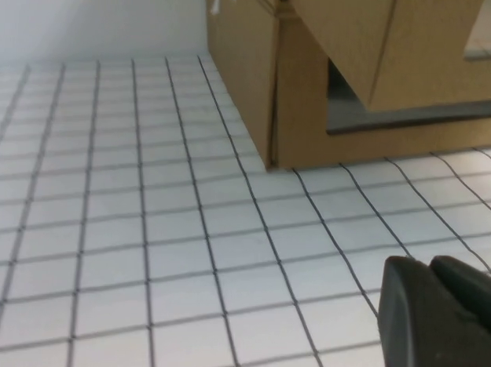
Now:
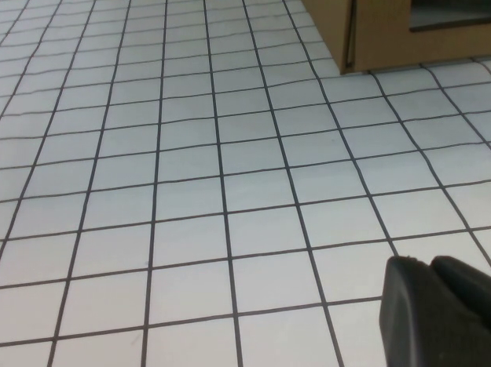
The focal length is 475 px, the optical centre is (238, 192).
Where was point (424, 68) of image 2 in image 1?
[342, 167]
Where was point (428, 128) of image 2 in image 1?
[348, 229]
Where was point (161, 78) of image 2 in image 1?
[87, 170]
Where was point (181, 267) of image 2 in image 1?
out of view
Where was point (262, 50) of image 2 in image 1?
[191, 142]
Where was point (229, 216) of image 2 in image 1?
[154, 328]
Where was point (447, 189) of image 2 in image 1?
[367, 294]
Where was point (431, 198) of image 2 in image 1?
[353, 304]
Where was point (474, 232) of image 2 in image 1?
hidden
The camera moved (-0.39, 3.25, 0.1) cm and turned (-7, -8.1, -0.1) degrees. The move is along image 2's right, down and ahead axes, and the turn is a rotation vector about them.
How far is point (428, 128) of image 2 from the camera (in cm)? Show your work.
Match in image 1: (348, 229)
Lens distortion: small
Corrected for the turn = (348, 229) rotated by (7, 8.1, 0.1) degrees = (421, 171)
Shift in y = 171 - 128 = 43 px
Pixels from centre = 171 - 192 = -21 px
Depth = (focal length * move down - pixels from centre * move ahead) / shift = (475 * 3.25 - (-21) * 0.1) / 43 = (1543.75 - (-2.1)) / 43 = 1545.85 / 43 = 35.9 cm
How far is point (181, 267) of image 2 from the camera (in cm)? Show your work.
Match in image 1: out of view, so can't triangulate
Estimated depth ~ 28.3 cm
